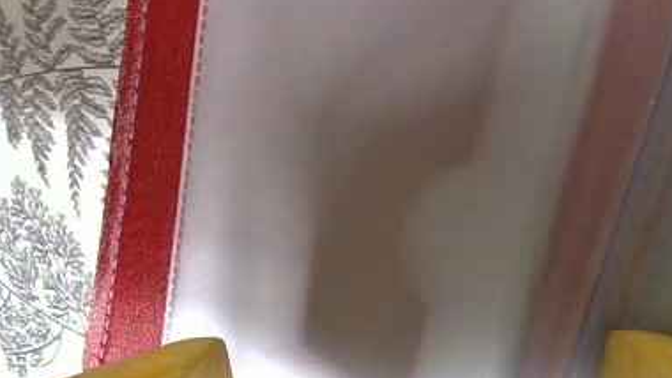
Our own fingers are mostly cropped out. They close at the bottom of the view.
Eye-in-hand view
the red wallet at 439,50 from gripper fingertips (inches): 1.7
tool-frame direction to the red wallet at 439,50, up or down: up
